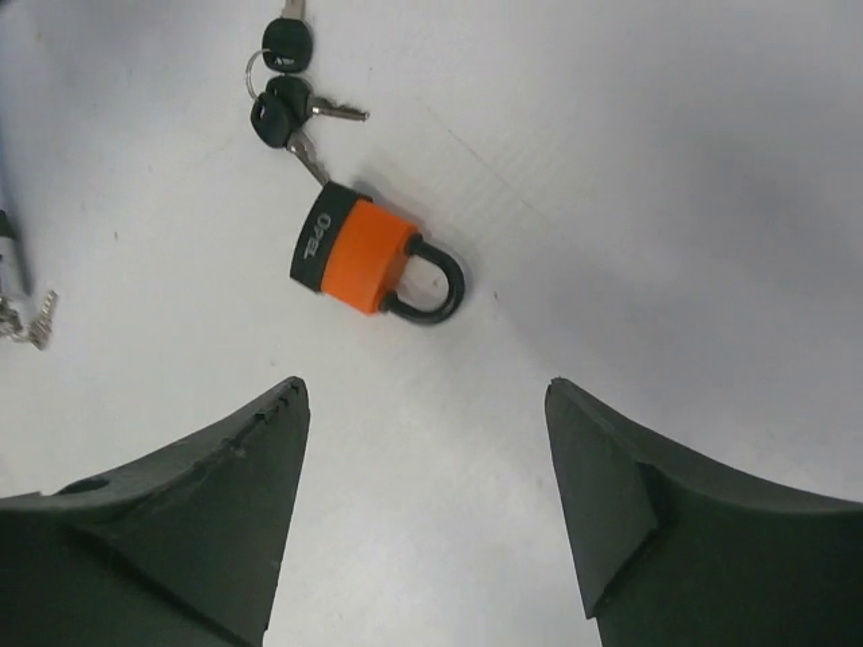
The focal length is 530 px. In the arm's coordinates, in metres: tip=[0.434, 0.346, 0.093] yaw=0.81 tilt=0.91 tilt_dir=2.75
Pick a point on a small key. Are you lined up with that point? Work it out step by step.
Small key: pixel (286, 43)
Where the gripper would land if it went straight down: (501, 363)
Offset right in the image ≈ -0.096 m
Offset up in the image ≈ 0.139 m
Image right, in the arm's axes = (cos(yaw), sin(yaw)) = (cos(0.81), sin(0.81)) = (0.689, 0.724)
Image up, in the arm's axes = (-sin(yaw), cos(yaw)) = (-0.724, 0.689)
Move = offset right × image right + offset up × image up = -0.096 × (0.689, 0.724) + 0.139 × (-0.724, 0.689) = (-0.167, 0.026) m
Goal = tip + move = (0.434, 0.346) + (-0.167, 0.026) = (0.267, 0.372) m
Length of the move = √((-0.167)² + 0.026²) = 0.169 m
Lined up (within 0.02 m)? 0.169 ≥ 0.02, so no
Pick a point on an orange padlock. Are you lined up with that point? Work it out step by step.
Orange padlock: pixel (355, 250)
Where the gripper would land if it went straight down: (501, 363)
Offset right in the image ≈ -0.052 m
Offset up in the image ≈ 0.044 m
Image right, in the arm's axes = (cos(yaw), sin(yaw)) = (cos(0.81), sin(0.81)) = (0.689, 0.724)
Image up, in the arm's axes = (-sin(yaw), cos(yaw)) = (-0.724, 0.689)
Move = offset right × image right + offset up × image up = -0.052 × (0.689, 0.724) + 0.044 × (-0.724, 0.689) = (-0.068, -0.007) m
Goal = tip + move = (0.434, 0.346) + (-0.068, -0.007) = (0.366, 0.339) m
Length of the move = √((-0.068)² + (-0.007)²) = 0.068 m
Lined up (within 0.02 m)? 0.068 ≥ 0.02, so no
